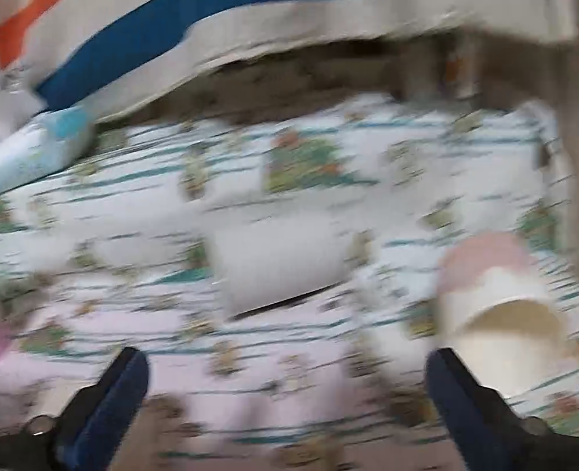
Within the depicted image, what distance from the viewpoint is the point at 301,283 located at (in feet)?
0.992

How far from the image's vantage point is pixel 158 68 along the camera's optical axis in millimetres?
339

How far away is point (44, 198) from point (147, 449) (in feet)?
0.976

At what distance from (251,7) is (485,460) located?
1.037ft

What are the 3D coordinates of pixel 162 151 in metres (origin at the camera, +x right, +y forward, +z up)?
(-0.125, 0.329, 0.084)

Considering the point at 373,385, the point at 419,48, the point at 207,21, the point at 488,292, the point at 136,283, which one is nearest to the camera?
the point at 488,292

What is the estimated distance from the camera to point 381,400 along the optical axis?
199 mm

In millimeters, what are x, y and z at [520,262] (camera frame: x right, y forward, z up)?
(140, 183, -15)

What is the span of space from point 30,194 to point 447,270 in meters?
0.425

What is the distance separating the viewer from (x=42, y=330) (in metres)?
0.313

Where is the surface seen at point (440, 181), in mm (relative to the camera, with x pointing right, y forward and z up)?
(155, 341, 56)

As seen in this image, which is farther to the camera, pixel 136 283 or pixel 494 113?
pixel 136 283

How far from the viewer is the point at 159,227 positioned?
0.340 meters

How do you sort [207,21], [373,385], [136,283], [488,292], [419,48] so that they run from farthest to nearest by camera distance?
[136,283] > [419,48] > [207,21] > [373,385] > [488,292]

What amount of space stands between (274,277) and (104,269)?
0.693ft

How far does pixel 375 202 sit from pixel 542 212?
0.223 meters

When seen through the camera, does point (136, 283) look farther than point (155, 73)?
Yes

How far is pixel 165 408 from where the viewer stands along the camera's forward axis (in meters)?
0.215

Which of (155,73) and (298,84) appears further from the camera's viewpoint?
(298,84)

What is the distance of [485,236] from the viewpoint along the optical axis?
21.8 centimetres

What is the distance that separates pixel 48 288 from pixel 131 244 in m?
0.162

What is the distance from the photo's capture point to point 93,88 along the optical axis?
362 millimetres

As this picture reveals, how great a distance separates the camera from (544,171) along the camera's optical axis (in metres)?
0.335
